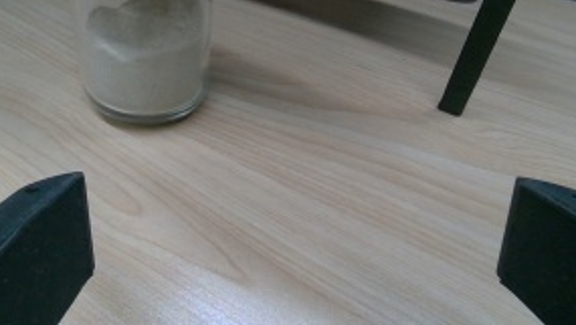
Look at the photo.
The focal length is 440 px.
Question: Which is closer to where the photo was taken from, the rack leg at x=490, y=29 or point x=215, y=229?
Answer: Point x=215, y=229 is closer.

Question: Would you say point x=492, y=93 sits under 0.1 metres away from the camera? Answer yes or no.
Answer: No.

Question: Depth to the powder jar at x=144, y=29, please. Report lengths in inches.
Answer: Estimated at 5.8 inches.

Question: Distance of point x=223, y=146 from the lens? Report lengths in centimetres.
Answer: About 17.3 centimetres from the camera.

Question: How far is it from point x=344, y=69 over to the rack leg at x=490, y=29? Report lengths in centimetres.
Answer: 7.3 centimetres or so.

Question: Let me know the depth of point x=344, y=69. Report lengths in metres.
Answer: Point x=344, y=69 sits about 0.241 metres away.

